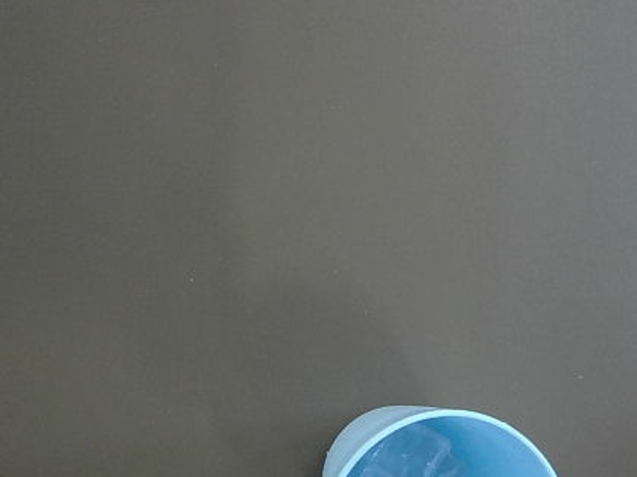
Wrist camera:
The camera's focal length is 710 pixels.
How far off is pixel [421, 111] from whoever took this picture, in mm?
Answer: 299 mm
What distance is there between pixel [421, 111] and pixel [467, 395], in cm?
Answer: 12 cm
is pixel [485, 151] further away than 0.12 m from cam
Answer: Yes
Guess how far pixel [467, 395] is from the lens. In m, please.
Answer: 0.29 m
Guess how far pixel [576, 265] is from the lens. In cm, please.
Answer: 30 cm
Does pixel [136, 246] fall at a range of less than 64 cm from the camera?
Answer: Yes
